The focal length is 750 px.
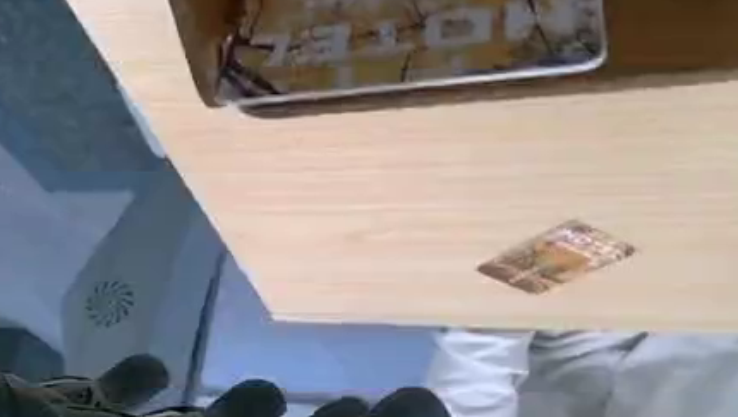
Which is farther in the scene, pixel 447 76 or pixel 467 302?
pixel 467 302

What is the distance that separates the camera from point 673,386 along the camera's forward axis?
32.72 inches

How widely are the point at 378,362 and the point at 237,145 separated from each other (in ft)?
8.35

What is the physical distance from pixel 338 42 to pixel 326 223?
0.37 meters

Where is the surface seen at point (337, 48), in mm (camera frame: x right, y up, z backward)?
(-5, 23, -110)

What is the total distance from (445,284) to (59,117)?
139.7cm

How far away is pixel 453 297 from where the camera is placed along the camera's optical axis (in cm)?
55.4

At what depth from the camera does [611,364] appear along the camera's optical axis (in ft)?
2.88

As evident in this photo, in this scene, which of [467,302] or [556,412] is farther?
[556,412]

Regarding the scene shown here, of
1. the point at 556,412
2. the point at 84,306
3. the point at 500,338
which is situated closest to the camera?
the point at 500,338

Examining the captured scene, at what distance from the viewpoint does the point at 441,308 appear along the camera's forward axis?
57.2 cm

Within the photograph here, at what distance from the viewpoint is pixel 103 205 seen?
2015 mm

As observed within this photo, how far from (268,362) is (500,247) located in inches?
103.80

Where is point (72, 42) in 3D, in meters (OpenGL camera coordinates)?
(-0.599, 0.340, -1.437)

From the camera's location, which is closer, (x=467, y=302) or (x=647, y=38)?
(x=647, y=38)

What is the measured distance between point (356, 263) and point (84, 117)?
133.5 cm

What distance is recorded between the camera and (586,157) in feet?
1.28

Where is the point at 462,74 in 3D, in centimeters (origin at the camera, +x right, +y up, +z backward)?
(1.2, 1.7, -10.0)

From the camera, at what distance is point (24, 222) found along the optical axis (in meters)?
2.13

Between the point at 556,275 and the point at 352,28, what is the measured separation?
0.42 m

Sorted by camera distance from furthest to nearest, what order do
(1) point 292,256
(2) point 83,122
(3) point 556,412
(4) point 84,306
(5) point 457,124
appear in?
(2) point 83,122
(4) point 84,306
(3) point 556,412
(1) point 292,256
(5) point 457,124

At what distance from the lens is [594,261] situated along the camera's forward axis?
486mm

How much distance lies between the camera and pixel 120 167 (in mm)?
1831
